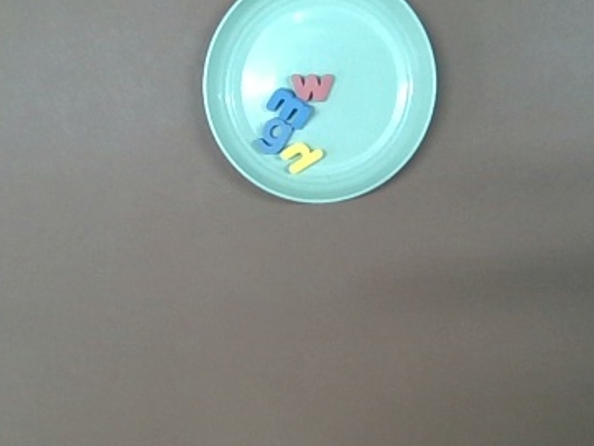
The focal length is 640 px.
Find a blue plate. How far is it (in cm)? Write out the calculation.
Position in the image: (324, 20)
Edges: (204, 83), (435, 83)
Apparent size = 435 − 204 = 231 px
Physical size ≈ 19.7 cm
Distance from the camera = focal length × physical size / apparent size = 640 × 19.7 / 231 = 54.6 cm
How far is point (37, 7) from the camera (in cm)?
57.4
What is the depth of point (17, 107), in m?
0.59
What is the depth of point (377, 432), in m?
0.63
